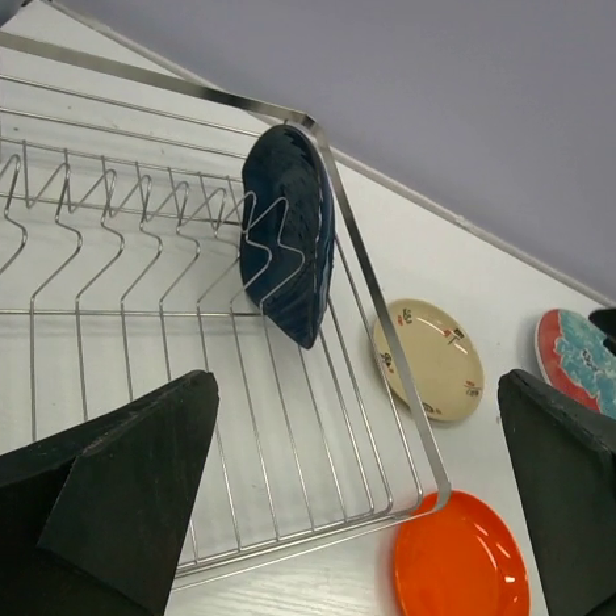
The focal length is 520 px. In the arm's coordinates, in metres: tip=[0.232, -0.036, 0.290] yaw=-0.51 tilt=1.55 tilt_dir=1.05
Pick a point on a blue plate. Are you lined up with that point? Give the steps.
Blue plate: at (288, 237)
Spot straight below the gripper: (159, 564)
Offset right in the picture ≈ 0.025 m
Offset up in the picture ≈ 0.234 m
Picture right, in the arm's axes = (cos(yaw), sin(yaw)) = (cos(-0.51), sin(-0.51)) = (0.873, -0.488)
Picture up, in the arm's axes = (-sin(yaw), cos(yaw)) = (0.488, 0.873)
Move = offset right × picture right + offset up × picture up = 0.025 × (0.873, -0.488) + 0.234 × (0.488, 0.873) = (0.136, 0.192) m
Goal = tip + move = (0.232, -0.036) + (0.136, 0.192) = (0.368, 0.156) m
Length of the move = √(0.136² + 0.192²) = 0.235 m
Lined up (within 0.02 m)? 0.235 ≥ 0.02, so no
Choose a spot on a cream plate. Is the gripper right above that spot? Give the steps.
Cream plate: at (443, 357)
Spot straight below the gripper: (159, 564)
Offset right in the picture ≈ 0.254 m
Offset up in the picture ≈ 0.247 m
Picture right, in the arm's axes = (cos(yaw), sin(yaw)) = (cos(-0.51), sin(-0.51)) = (0.873, -0.488)
Picture up, in the arm's axes = (-sin(yaw), cos(yaw)) = (0.488, 0.873)
Move = offset right × picture right + offset up × picture up = 0.254 × (0.873, -0.488) + 0.247 × (0.488, 0.873) = (0.342, 0.092) m
Goal = tip + move = (0.232, -0.036) + (0.342, 0.092) = (0.574, 0.056) m
Length of the move = √(0.342² + 0.092²) = 0.354 m
Lined up (within 0.02 m)? 0.354 ≥ 0.02, so no
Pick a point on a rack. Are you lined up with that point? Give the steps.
Rack: at (101, 200)
Spot straight below the gripper: (159, 564)
Offset right in the picture ≈ -0.124 m
Offset up in the picture ≈ 0.291 m
Picture right, in the arm's axes = (cos(yaw), sin(yaw)) = (cos(-0.51), sin(-0.51)) = (0.873, -0.488)
Picture up, in the arm's axes = (-sin(yaw), cos(yaw)) = (0.488, 0.873)
Move = offset right × picture right + offset up × picture up = -0.124 × (0.873, -0.488) + 0.291 × (0.488, 0.873) = (0.034, 0.315) m
Goal = tip + move = (0.232, -0.036) + (0.034, 0.315) = (0.266, 0.279) m
Length of the move = √(0.034² + 0.315²) = 0.317 m
Lined up (within 0.02 m)? 0.317 ≥ 0.02, so no
